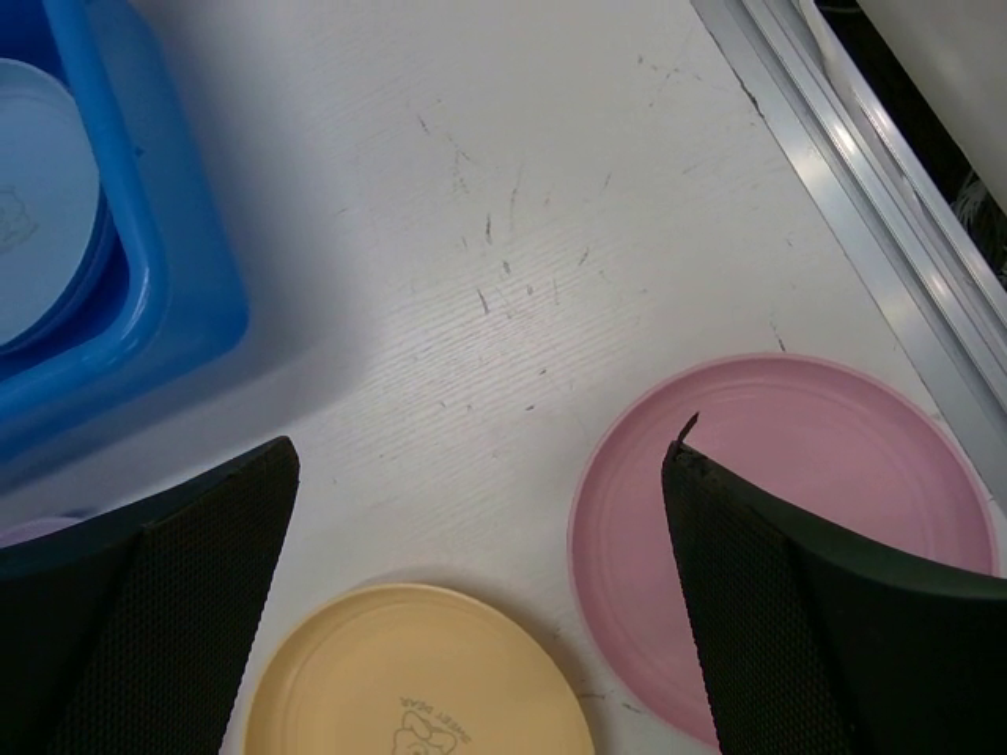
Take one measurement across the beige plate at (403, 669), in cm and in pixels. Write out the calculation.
Real size ≈ 16.6 cm
Edges: (266, 670), (557, 670)
Apparent size = 557 − 266 = 291 px
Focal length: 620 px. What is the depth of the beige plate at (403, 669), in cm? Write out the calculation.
Distance = focal length × real size / apparent size = 620 × 16.6 / 291 = 35.4 cm
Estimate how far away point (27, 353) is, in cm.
41.5
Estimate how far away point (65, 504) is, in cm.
40.7
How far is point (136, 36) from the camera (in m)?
0.36
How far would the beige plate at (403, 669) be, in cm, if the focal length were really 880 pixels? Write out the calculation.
Distance = focal length × real size / apparent size = 880 × 16.6 / 291 = 50.2 cm
